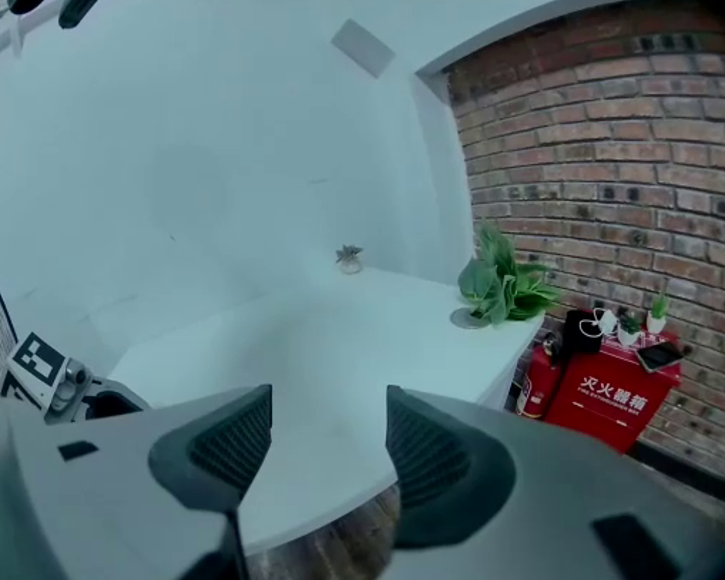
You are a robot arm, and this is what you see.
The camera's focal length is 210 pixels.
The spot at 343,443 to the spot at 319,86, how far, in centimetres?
94.2 cm
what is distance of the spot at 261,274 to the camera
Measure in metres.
0.612 m
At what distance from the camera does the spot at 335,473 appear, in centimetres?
15.2 cm
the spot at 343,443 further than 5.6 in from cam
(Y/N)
Y
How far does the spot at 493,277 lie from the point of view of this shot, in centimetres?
28.4 cm
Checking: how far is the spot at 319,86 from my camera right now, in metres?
0.565 m
